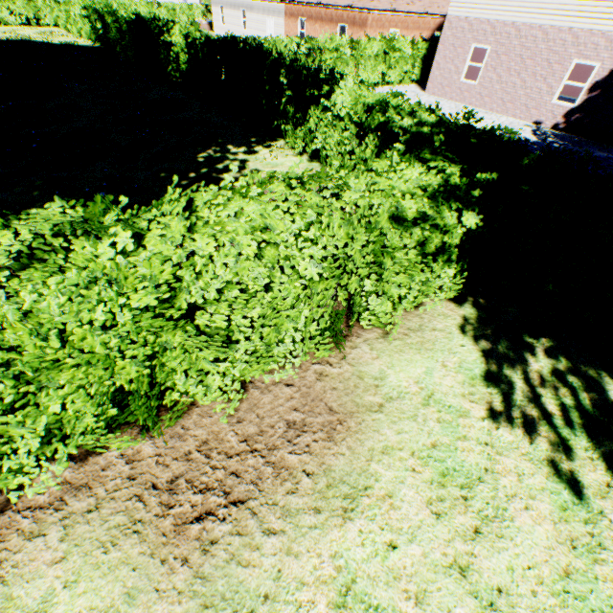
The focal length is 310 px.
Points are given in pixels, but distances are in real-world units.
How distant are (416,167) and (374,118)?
9.03 feet

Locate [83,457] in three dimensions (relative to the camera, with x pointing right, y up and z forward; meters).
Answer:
(-2.43, -1.65, 3.34)

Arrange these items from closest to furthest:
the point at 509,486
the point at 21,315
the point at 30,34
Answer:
1. the point at 21,315
2. the point at 509,486
3. the point at 30,34

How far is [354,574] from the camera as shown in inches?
110

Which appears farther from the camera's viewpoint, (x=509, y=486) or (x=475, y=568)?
(x=509, y=486)

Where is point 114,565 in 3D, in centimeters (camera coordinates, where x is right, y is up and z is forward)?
(-172, -232, 274)

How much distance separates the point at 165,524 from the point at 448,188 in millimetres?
4682

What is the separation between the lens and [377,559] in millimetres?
2889

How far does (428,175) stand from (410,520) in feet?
13.8

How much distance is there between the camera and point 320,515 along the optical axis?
10.2ft

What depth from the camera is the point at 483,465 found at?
11.7 ft

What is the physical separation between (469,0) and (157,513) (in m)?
23.5

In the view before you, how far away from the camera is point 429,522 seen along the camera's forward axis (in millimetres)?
3127

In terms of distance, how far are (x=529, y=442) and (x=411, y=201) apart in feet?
10.8

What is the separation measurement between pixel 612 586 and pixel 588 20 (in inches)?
763

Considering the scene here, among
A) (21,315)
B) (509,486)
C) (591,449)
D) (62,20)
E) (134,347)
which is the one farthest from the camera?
(62,20)

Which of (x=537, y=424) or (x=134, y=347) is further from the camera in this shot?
(x=537, y=424)

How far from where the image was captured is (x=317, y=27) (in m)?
23.6

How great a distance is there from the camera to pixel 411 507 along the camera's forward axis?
321cm

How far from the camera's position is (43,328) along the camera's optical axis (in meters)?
2.17

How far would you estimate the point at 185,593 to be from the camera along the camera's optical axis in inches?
104

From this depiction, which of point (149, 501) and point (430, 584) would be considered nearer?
point (430, 584)

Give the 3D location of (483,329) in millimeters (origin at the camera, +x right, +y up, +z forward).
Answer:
(2932, -389, 5086)
